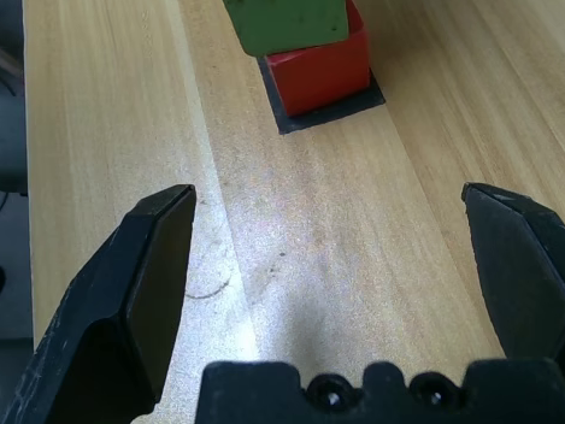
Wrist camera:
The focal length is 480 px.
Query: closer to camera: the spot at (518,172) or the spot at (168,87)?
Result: spot at (518,172)
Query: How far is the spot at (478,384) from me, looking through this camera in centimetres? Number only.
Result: 6.2
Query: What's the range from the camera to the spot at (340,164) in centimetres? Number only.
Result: 20.0
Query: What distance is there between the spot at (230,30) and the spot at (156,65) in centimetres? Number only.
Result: 4.2
